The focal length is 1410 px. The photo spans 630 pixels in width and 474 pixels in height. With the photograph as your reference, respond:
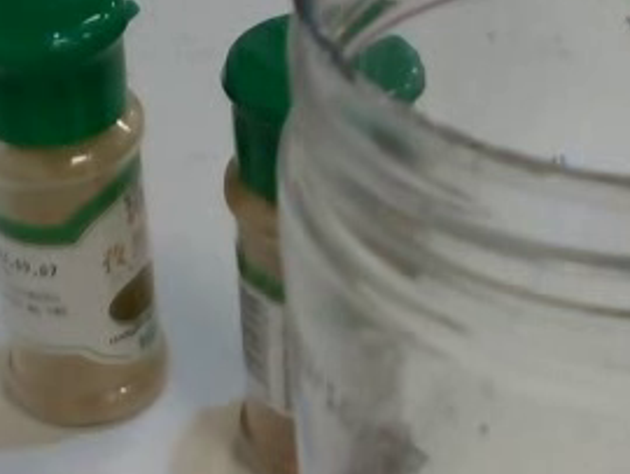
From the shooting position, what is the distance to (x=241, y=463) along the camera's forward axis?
32.0 cm

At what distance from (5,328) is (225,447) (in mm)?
59

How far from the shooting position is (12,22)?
274mm

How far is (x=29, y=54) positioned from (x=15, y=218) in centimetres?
4.0

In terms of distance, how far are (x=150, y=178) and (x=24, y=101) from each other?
132mm

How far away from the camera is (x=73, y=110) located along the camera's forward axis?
281 millimetres

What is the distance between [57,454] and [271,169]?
0.333 ft

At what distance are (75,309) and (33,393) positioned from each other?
0.03 meters

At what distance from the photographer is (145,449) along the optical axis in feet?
1.06

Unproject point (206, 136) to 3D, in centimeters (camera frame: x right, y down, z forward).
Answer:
(-3.3, -3.0, 42.4)

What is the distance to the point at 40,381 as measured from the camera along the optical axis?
0.33 metres

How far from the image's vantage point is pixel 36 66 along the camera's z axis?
0.27m

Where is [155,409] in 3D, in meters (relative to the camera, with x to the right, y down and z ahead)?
(-0.038, 0.041, 0.334)

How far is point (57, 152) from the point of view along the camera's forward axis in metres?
0.28

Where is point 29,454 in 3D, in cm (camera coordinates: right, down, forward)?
(-6.6, 5.0, 32.4)

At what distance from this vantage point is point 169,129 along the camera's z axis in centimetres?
42.8

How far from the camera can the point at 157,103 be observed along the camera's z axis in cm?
43.8
